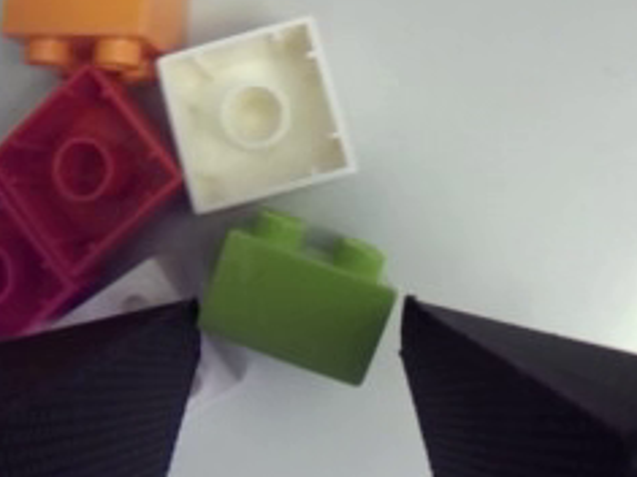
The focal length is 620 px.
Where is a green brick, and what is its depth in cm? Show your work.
Location: (299, 302)
Edge pixels: (219, 264), (382, 323)
Size in the image = sqrt((382 - 219)^2 + (323 - 264)^2) = 173 px
Real size ≈ 3.5 cm
Depth = focal length * real size / size in the image = 620 * 3.5 / 173 = 12.5 cm
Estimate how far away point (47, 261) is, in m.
0.114
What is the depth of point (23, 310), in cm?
11.9
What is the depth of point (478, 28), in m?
0.138
